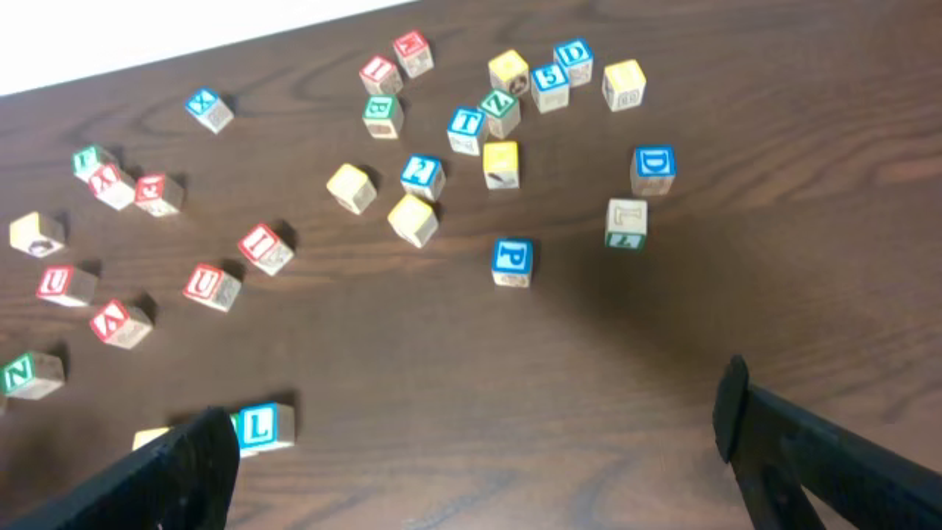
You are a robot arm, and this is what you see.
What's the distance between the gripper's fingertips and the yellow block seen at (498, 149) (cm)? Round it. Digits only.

36

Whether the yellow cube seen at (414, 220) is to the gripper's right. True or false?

false

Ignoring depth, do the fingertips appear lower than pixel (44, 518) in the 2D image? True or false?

false

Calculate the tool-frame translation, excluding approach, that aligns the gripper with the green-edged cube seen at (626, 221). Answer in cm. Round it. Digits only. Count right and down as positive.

13, 6

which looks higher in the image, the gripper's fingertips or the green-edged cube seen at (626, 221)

the green-edged cube seen at (626, 221)

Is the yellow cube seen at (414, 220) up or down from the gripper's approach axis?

down

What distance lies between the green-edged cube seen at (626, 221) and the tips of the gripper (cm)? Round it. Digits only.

32

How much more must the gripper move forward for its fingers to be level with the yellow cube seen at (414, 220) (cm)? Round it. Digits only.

32

